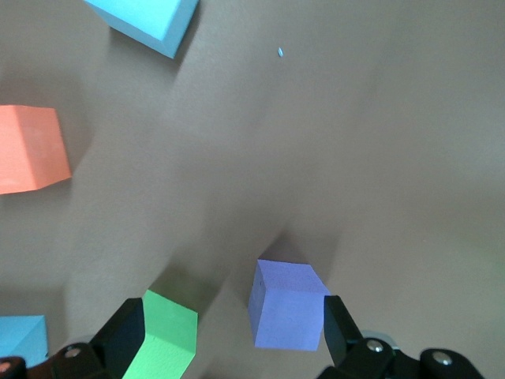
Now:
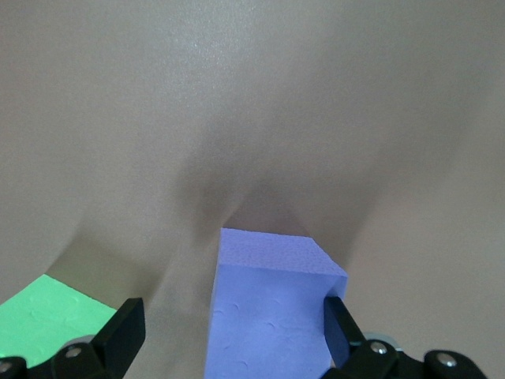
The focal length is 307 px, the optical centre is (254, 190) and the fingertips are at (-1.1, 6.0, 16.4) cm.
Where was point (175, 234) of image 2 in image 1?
[229, 262]
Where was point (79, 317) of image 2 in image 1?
[175, 315]
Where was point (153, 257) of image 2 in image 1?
[215, 276]
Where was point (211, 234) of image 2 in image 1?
[251, 262]
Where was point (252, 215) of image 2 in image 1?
[275, 251]
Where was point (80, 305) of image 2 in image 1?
[173, 308]
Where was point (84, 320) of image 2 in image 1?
[178, 317]
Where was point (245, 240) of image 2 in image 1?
[273, 269]
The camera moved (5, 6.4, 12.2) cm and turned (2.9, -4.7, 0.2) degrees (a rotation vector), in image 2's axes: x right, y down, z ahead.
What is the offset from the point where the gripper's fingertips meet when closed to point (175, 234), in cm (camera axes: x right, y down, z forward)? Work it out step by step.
In image 1: (229, 262)
Lens distortion: small
Without the rotation = (229, 262) rotated by (-2.9, 4.7, -0.2) degrees = (254, 278)
Parallax in x = 254 - 175 = 79 px
Pixels from centre = 254 - 254 = 0 px
Depth = (focal length * move right - pixels from centre * move ahead) / parallax = (307 * 5 - 0 * 12.2) / 79 = (1535 - 0) / 79 = 1535 / 79 = 19.4 cm
Right of the camera = (x - centre x) * depth / focal length = (175 - 254) * 19.4 / 307 = -5.0 cm
Down from the camera = (y - centre y) * depth / focal length = (234 - 190) * 19.4 / 307 = 2.8 cm
Offset = (right, down, depth) - fingertips = (-5.0, 2.8, 19.4) - (-1.1, 6.0, 16.4) = (-3.9, -3.2, 3.0) cm
Between the fingers? no
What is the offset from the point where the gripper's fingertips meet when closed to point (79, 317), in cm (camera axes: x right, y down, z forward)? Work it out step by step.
In image 1: (175, 315)
Lens distortion: small
Without the rotation = (175, 315) rotated by (-2.9, 4.7, -0.2) degrees = (200, 331)
Parallax in x = 200 - 79 = 121 px
Pixels from centre = 200 - 254 = -54 px
Depth = (focal length * move right - pixels from centre * move ahead) / parallax = (307 * 5 - (-54) * 12.2) / 121 = (1535 - (-658.8)) / 121 = 2193.8 / 121 = 18.1 cm
Right of the camera = (x - centre x) * depth / focal length = (79 - 254) * 18.1 / 307 = -10.3 cm
Down from the camera = (y - centre y) * depth / focal length = (317 - 190) * 18.1 / 307 = 7.5 cm
Offset = (right, down, depth) - fingertips = (-10.3, 7.5, 18.1) - (-1.1, 6.0, 16.4) = (-9.2, 1.5, 1.7) cm
Between the fingers? no
